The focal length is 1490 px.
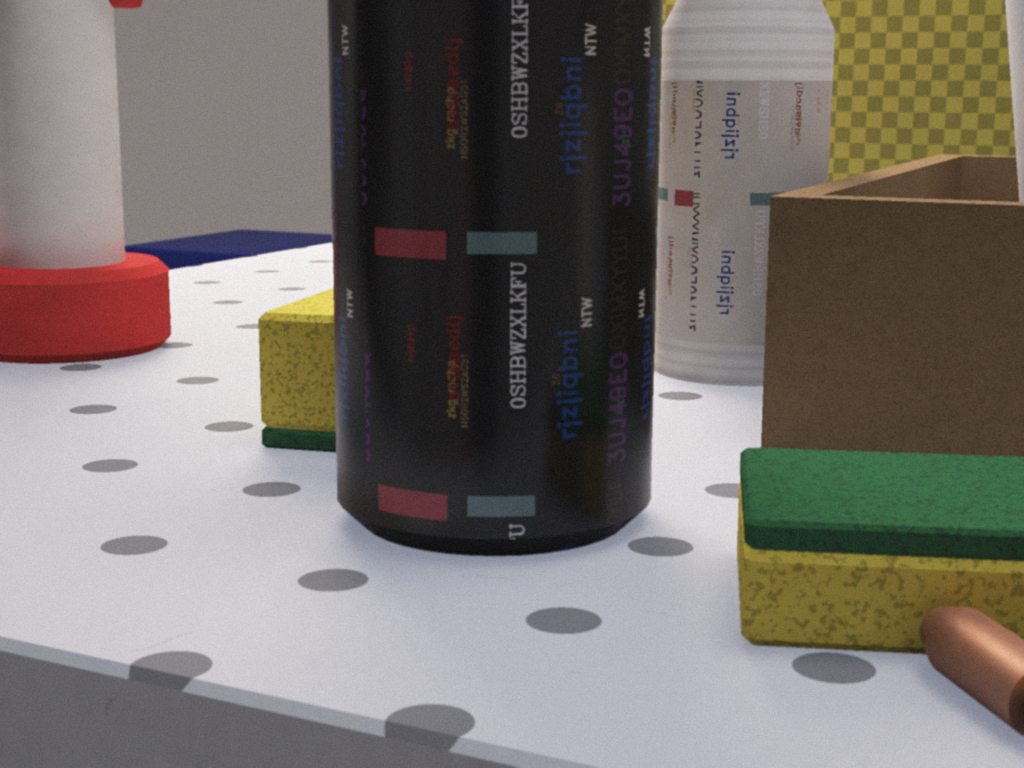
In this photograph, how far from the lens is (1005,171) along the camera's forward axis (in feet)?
2.215

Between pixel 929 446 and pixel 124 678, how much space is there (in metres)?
0.243

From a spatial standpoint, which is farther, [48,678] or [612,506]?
[612,506]

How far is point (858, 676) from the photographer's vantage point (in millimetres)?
274

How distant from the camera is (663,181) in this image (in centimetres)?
54.5

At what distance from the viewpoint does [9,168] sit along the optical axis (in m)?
0.576

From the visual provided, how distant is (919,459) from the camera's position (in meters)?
0.329

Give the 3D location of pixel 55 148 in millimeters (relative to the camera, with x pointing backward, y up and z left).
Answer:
(-573, 90, 175)

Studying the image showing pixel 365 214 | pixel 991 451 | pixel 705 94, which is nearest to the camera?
pixel 365 214

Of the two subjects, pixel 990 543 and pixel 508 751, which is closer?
pixel 508 751

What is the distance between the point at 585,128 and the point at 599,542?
9.8cm

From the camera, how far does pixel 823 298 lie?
16.88 inches

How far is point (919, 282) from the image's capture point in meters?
0.417

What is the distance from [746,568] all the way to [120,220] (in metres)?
0.390

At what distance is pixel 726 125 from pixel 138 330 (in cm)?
24.2

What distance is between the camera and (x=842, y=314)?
42.7 centimetres

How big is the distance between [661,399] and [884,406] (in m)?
0.104

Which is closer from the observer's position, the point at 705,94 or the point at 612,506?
the point at 612,506

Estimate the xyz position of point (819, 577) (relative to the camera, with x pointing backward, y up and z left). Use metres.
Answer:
(-0.283, -0.037, -0.058)

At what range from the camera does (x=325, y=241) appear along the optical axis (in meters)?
2.355

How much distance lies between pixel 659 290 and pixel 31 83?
0.821ft

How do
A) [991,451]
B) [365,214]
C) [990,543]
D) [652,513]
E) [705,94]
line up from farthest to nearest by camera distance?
[705,94]
[991,451]
[652,513]
[365,214]
[990,543]

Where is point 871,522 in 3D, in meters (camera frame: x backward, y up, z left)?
(-0.282, -0.026, -0.068)
